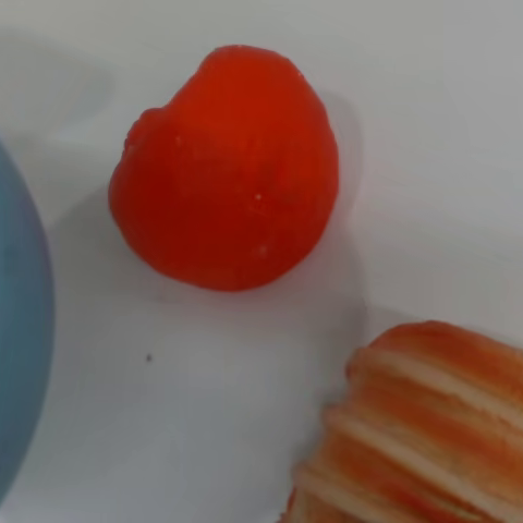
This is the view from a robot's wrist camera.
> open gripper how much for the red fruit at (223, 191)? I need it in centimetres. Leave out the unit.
8
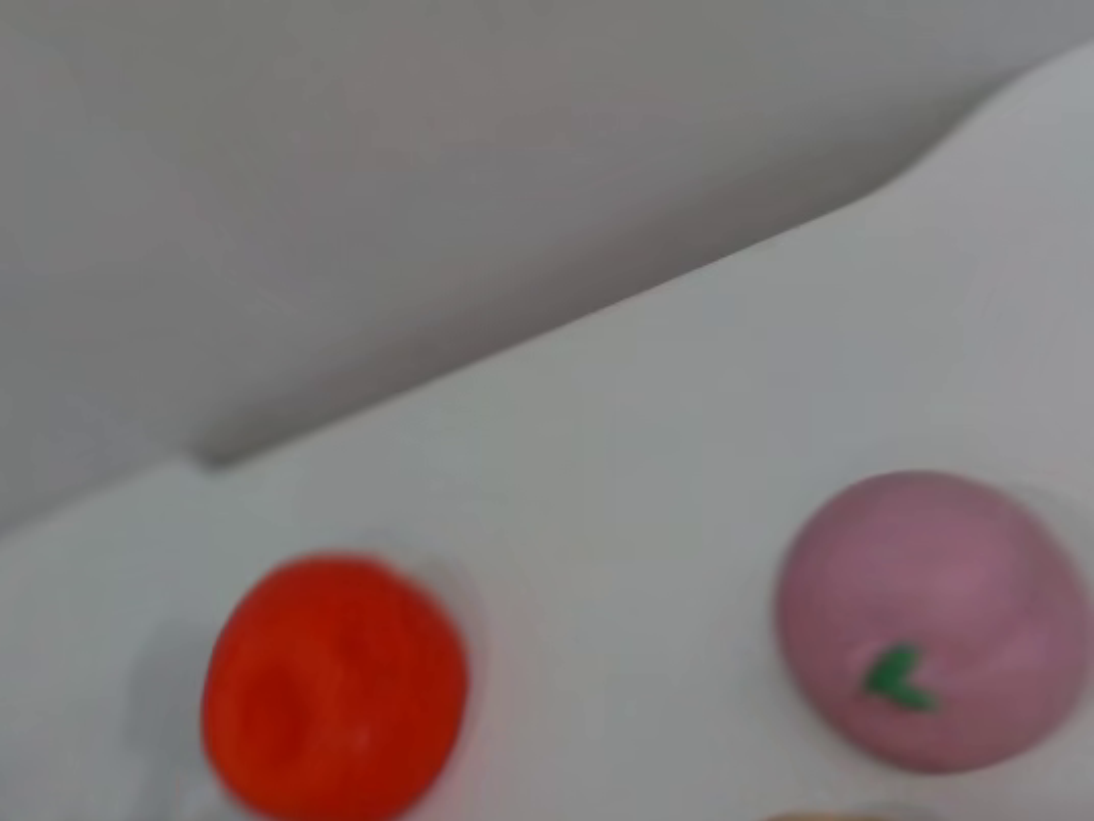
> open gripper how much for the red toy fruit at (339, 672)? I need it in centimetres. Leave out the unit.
8
